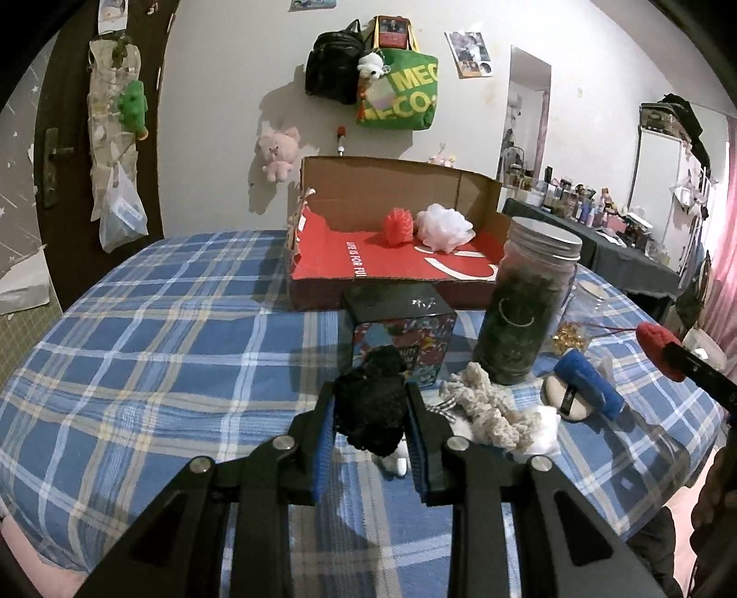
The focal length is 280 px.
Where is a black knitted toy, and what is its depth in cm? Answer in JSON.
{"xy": [372, 410], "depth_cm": 10.2}
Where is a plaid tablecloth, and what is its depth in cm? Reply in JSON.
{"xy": [160, 349], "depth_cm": 20.0}
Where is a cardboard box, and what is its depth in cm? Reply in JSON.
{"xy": [392, 188], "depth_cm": 45.9}
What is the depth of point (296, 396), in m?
0.184
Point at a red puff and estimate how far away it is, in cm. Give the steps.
Pixel: (398, 225)
Opposite edges: (382, 227), (413, 227)
Size in pixels = 413 − 382 = 31 px
Real size ≈ 4.8 cm
Distance = focal length × real size ÷ size in pixels = 280 × 4.8 ÷ 31 = 43.4 cm
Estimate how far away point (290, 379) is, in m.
0.197
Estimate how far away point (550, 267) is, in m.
0.156
